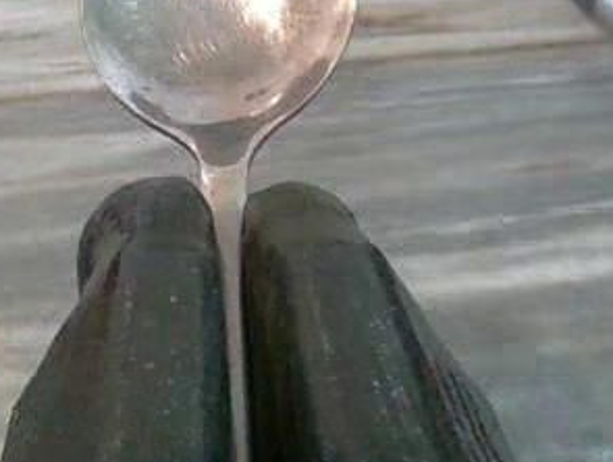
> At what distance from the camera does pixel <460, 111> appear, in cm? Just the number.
34.9
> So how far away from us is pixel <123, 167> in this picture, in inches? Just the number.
12.0
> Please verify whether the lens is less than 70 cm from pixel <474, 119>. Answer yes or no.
Yes.
